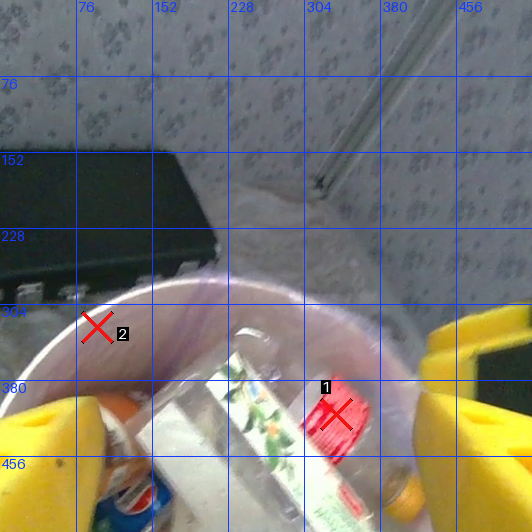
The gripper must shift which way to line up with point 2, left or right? Confirmed: left.
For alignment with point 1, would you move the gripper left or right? Right for point 1.
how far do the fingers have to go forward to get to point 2 0.146 metres more.
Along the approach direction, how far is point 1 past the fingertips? Estimated 0.146 metres.
